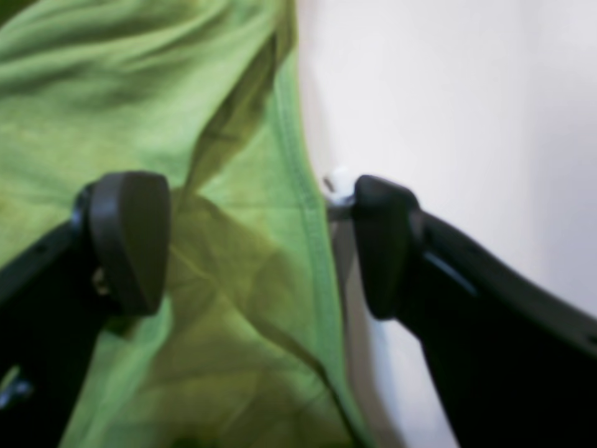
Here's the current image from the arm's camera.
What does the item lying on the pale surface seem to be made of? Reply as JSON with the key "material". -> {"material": "fabric"}
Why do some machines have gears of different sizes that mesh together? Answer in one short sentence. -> Gears of different sizes change the speed and turning force passed from one shaft to another.
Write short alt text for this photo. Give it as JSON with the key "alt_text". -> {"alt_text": "Close-up of two black gripper fingers over a crumpled green cloth on a pale surface"}
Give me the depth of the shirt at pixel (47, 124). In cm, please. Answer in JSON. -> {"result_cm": 10}
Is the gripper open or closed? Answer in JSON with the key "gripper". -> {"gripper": "open"}
